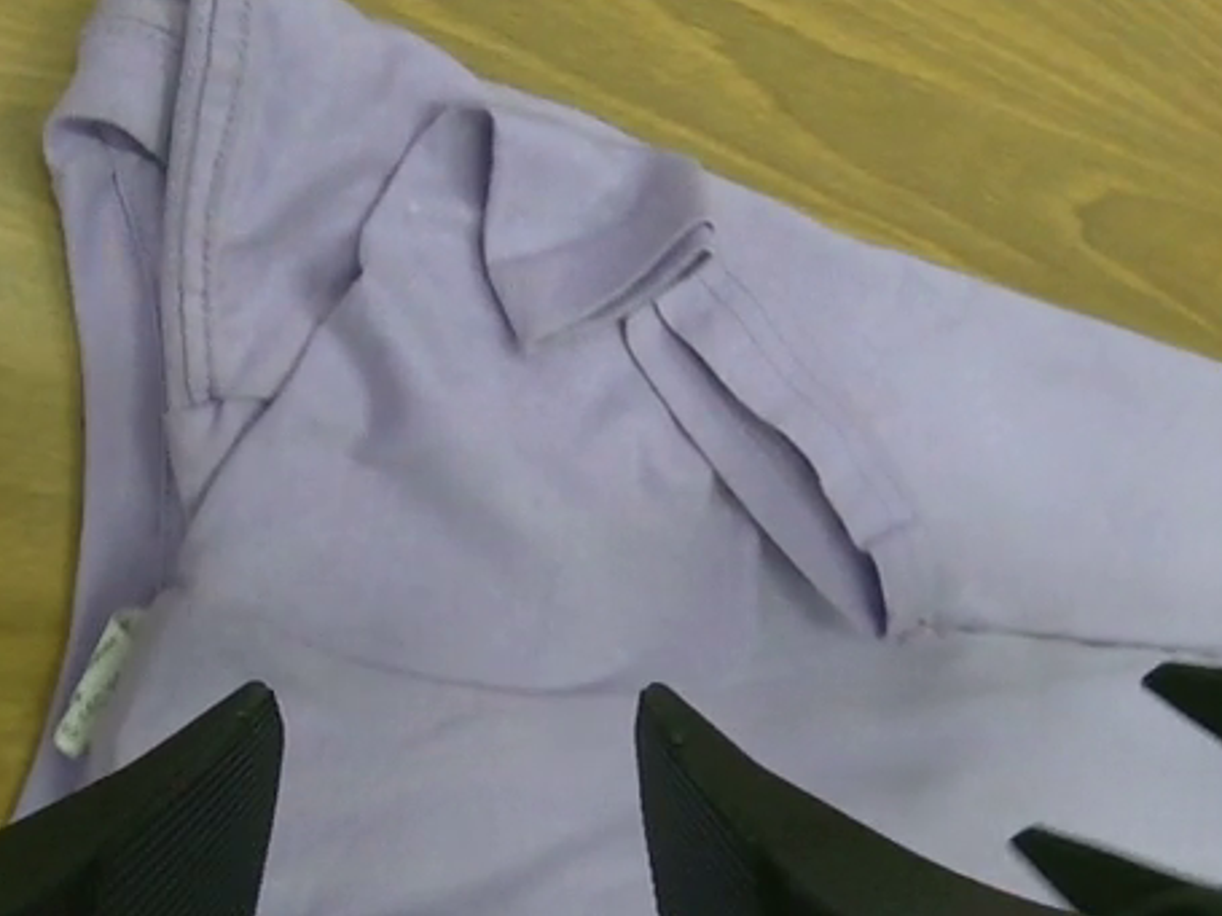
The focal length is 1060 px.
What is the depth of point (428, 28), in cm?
22.5
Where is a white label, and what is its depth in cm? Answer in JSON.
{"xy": [73, 734], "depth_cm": 20.5}
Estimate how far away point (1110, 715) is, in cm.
39.1
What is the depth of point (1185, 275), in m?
0.39
